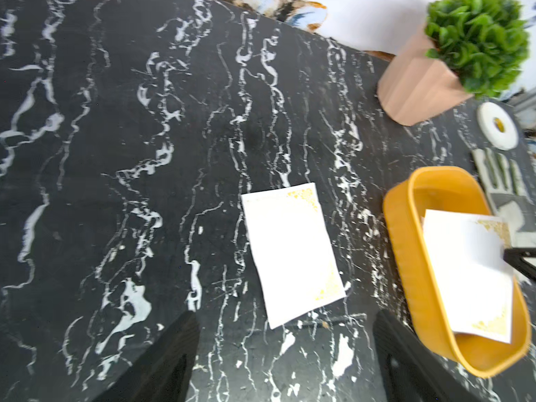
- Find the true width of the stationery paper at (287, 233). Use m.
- The width of the stationery paper at (287, 233) is 0.10 m.
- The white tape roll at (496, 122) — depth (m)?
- Relative to the camera, the white tape roll at (496, 122) sits at a depth of 0.57 m.
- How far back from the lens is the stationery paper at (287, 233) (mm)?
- The stationery paper at (287, 233) lies at roughly 285 mm from the camera.
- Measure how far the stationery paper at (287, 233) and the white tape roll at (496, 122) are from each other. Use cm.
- From the stationery paper at (287, 233) to the white tape roll at (496, 122) it is 62 cm.
